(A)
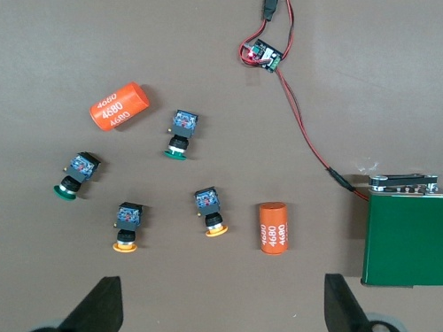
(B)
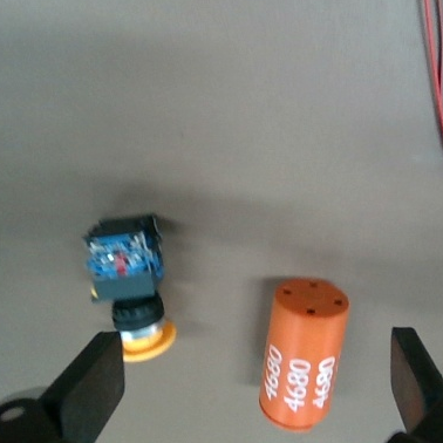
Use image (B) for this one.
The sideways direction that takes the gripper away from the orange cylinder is left.
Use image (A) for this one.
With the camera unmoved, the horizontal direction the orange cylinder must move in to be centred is right.
